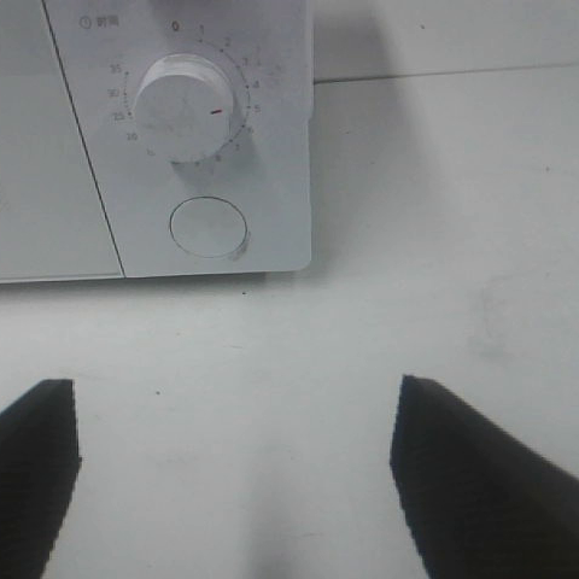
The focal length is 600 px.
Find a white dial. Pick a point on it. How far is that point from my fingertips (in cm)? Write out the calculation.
Where the fingertips would meet: at (233, 422), depth ≈ 12.0 cm
White dial: at (186, 101), depth ≈ 21.9 cm
Ahead = object depth − fingertip depth = 21.9 − 12.0 = 9.9 cm
Right of the fingertips ≈ -1.7 cm
Down from the fingertips ≈ -9.1 cm
Distance = √(ahead² + right² + down²) = √(9.9² + (-1.7)² + (-9.1)²) = 13.6 cm
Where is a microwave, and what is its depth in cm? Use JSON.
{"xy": [35, 139], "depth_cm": 25.4}
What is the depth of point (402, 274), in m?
0.306
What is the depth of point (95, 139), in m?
0.250
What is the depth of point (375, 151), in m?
0.402
